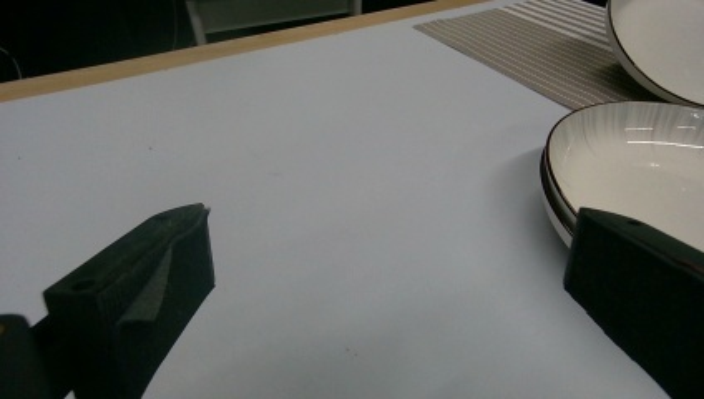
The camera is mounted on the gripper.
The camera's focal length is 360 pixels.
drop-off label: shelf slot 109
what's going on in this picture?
two dark gripper fingers are over a white tabletop, with some white dark-rimmed dishes and a striped mat off to the right.
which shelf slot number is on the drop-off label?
the label says shelf slot 109.
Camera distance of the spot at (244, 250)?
Roughly 209 mm from the viewpoint.
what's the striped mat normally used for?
protecting the table under dishes
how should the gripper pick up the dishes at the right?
grip them gently by the rim and keep them level so they don't slip or chip.
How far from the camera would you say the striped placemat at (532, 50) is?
I'd estimate 411 mm.
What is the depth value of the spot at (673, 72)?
Approximately 334 mm.
